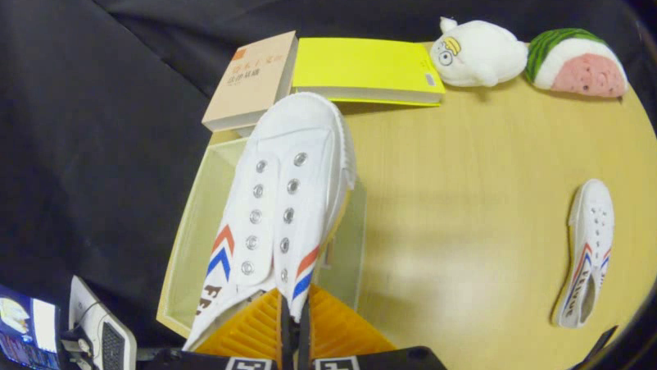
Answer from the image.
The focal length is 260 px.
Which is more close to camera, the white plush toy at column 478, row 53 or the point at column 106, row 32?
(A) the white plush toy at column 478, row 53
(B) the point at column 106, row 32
(A)
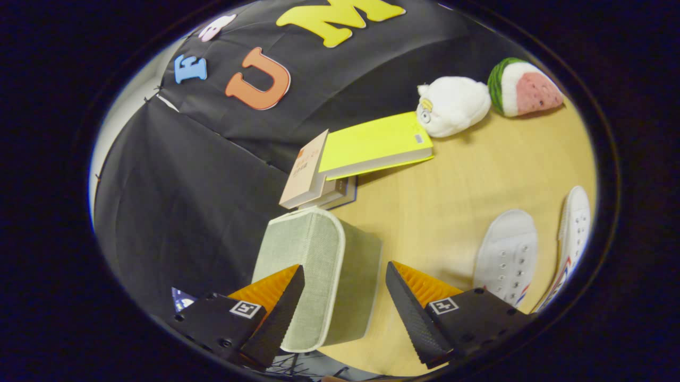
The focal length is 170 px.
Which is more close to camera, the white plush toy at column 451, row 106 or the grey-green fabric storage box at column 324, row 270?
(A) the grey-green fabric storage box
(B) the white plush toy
(A)
